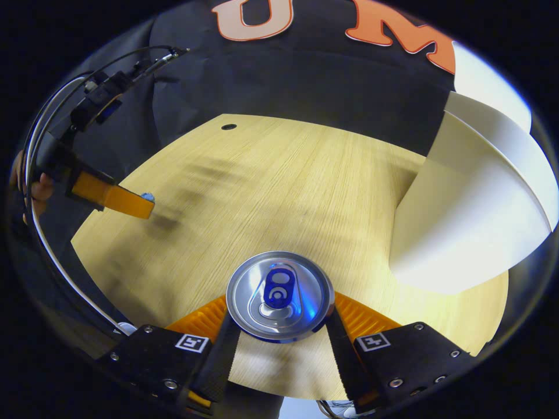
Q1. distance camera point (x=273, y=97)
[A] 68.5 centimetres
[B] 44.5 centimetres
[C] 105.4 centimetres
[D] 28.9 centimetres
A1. [B] 44.5 centimetres

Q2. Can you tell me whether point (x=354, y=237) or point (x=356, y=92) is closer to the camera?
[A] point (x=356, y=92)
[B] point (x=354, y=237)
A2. [B] point (x=354, y=237)

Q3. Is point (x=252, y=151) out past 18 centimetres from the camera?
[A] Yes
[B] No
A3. [A] Yes

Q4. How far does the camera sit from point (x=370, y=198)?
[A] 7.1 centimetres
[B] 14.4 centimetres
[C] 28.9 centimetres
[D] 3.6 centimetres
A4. [C] 28.9 centimetres

